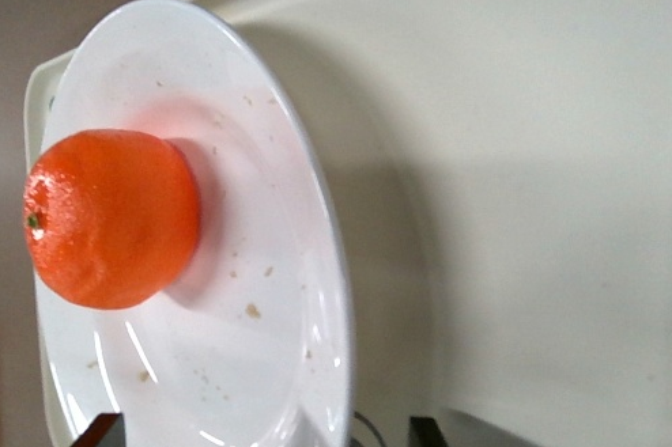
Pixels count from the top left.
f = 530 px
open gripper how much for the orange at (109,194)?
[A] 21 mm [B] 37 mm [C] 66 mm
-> C
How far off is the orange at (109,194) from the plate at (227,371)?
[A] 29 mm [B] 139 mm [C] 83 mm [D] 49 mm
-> C
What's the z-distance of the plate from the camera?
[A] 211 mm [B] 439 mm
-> A
